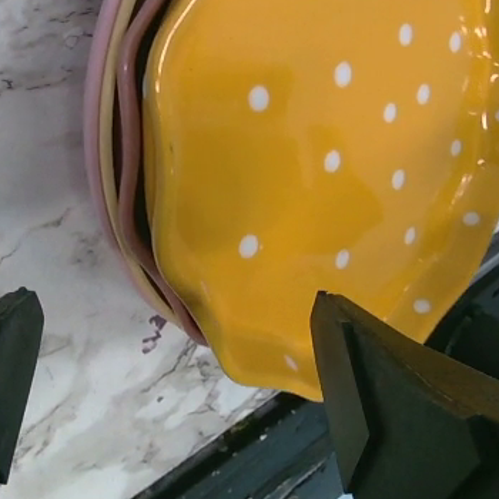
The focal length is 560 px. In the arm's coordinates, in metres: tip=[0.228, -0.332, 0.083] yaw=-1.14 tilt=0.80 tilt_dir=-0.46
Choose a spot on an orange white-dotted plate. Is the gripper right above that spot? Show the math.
Orange white-dotted plate: pixel (338, 130)
Where the gripper would land: (61, 230)
Offset right in the picture ≈ 0.084 m
Offset up in the picture ≈ 0.033 m
Picture right, in the arm's axes = (cos(yaw), sin(yaw)) = (cos(-1.14), sin(-1.14)) = (0.418, -0.909)
Picture up, in the arm's axes = (-sin(yaw), cos(yaw)) = (0.909, 0.418)
Move = offset right * picture right + offset up * picture up = 0.084 * (0.418, -0.909) + 0.033 * (0.909, 0.418) = (0.065, -0.063) m
Target = tip + move = (0.228, -0.332) + (0.065, -0.063) = (0.293, -0.395) m
Length of the move = sqrt(0.065^2 + (-0.063)^2) = 0.091 m
Lined up (within 0.02 m)? 0.091 >= 0.02, so no
